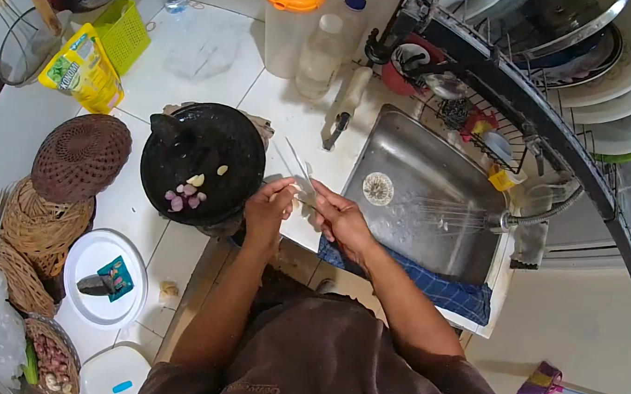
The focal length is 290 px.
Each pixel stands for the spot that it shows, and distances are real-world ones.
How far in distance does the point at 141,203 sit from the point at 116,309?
0.233 meters

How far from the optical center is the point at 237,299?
38.7cm

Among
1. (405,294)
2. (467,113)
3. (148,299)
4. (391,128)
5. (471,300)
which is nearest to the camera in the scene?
(405,294)

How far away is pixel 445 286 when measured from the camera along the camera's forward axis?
24.58 inches

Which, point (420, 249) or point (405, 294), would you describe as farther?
point (420, 249)

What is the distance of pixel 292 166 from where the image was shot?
1.965 ft

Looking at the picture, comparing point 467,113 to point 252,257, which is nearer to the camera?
point 252,257

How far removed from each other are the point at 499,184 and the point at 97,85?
3.399ft

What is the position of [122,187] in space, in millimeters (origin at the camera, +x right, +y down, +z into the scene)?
(-414, -26, 517)

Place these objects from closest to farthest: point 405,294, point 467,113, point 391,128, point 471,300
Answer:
point 405,294
point 467,113
point 471,300
point 391,128

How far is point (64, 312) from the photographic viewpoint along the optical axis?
45.2cm

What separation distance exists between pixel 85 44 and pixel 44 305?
0.550 m

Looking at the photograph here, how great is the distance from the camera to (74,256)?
1.423ft

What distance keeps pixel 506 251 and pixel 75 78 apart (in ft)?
3.733

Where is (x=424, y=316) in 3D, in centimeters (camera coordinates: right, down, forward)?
(16.3, 16.8, 36.8)

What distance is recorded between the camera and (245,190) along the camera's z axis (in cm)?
53.7

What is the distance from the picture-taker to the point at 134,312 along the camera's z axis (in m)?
0.457

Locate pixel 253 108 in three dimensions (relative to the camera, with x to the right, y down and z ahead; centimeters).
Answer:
(-13.6, -20.1, 61.2)

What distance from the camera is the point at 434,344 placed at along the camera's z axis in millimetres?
348

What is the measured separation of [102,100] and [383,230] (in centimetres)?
77.3

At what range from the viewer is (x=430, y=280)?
61.8 cm

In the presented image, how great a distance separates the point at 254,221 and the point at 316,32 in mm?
348
